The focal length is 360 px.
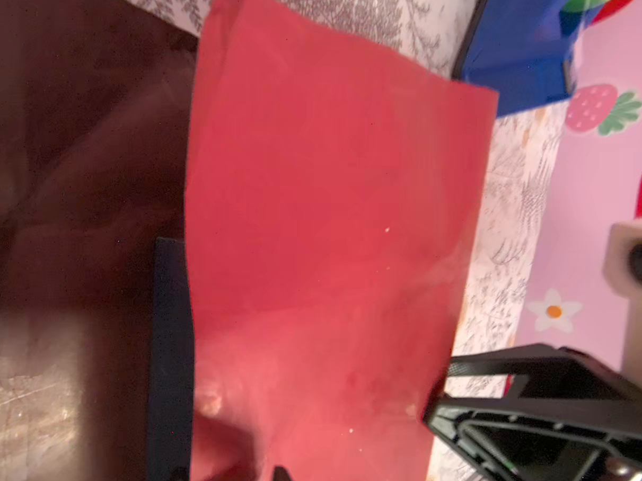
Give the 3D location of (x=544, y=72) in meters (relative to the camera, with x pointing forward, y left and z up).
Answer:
(0.311, -0.149, 0.107)

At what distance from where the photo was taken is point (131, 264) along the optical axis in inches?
5.16

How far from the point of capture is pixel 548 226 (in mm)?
669

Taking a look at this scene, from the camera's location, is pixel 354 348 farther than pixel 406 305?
No

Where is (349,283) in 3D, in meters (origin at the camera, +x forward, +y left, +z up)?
(0.112, -0.008, -0.013)

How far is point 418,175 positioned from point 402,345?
0.06m

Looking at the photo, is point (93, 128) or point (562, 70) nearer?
point (93, 128)

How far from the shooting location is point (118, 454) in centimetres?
13.2

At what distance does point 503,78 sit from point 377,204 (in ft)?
0.83

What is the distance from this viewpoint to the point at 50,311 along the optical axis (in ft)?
0.35

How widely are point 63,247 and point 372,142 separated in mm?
109

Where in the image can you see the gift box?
[169,334]

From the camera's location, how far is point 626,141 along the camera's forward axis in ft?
2.09

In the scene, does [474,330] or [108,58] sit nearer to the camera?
[108,58]

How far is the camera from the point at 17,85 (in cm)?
9.8

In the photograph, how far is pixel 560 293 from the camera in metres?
0.66

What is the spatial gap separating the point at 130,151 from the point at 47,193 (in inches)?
1.34

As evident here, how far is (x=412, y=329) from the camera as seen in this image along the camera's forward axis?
0.16 metres
